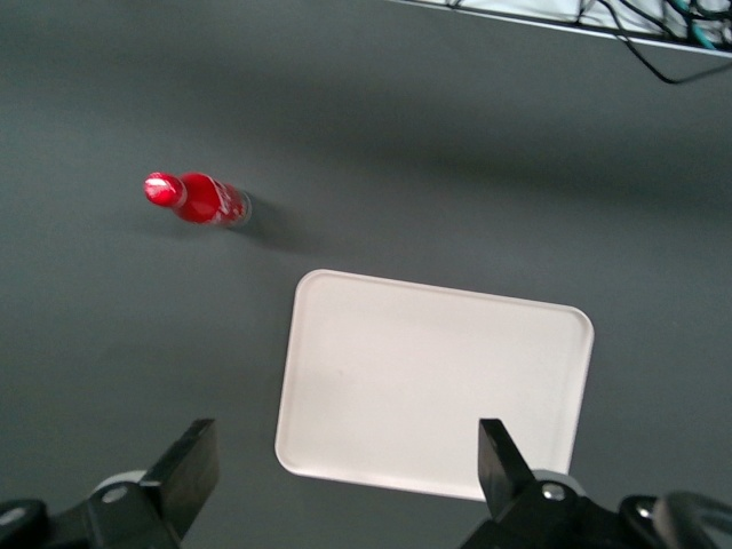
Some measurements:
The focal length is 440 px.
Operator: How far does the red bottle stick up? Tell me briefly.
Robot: I'd say 0.170 m.
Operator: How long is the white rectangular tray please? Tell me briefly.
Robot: It measures roughly 0.384 m.
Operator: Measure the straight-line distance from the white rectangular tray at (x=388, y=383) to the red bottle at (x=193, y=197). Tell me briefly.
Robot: I get 0.322 m.
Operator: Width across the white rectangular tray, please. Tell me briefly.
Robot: It's about 0.268 m across.
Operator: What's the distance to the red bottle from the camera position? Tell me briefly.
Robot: It's about 0.417 m away.
